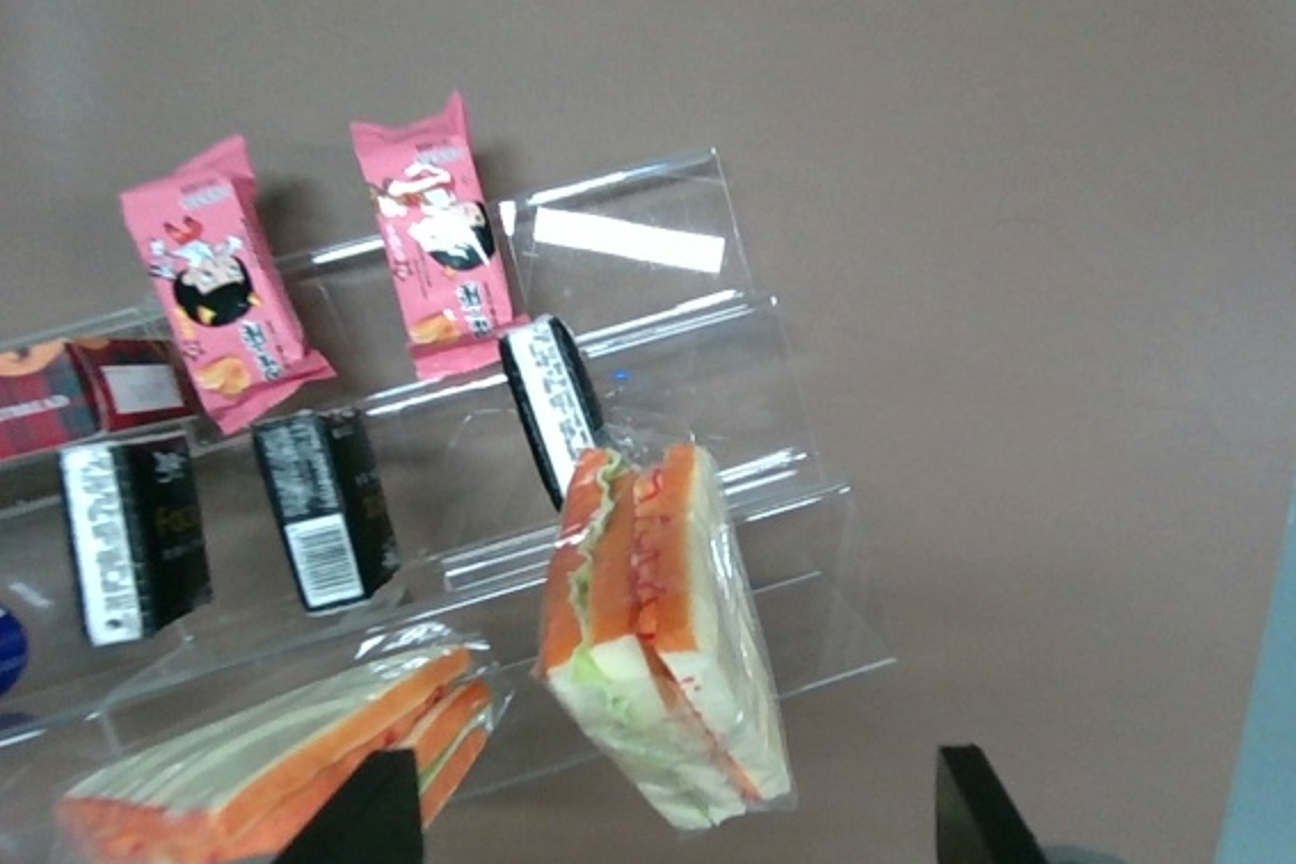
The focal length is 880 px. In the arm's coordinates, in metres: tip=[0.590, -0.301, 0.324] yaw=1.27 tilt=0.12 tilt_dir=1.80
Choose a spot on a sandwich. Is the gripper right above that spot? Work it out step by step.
Sandwich: at (661, 622)
Spot straight below the gripper: (676, 642)
Error right in the picture ~ -0.004 m
Error up in the picture ~ 0.003 m
Picture right, in the arm's axes = (cos(yaw), sin(yaw)) = (cos(1.27), sin(1.27)) = (0.296, 0.955)
Picture up, in the arm's axes = (-sin(yaw), cos(yaw)) = (-0.955, 0.296)
Move = error right * picture right + error up * picture up = -0.004 * (0.296, 0.955) + 0.003 * (-0.955, 0.296) = (-0.004, -0.003) m
Target = tip + move = (0.590, -0.301) + (-0.004, -0.003) = (0.586, -0.304) m
Distance to move = sqrt((-0.004)**2 + (-0.003)**2) = 0.005 m
Lined up (within 0.02 m)? 0.005 < 0.02, so yes
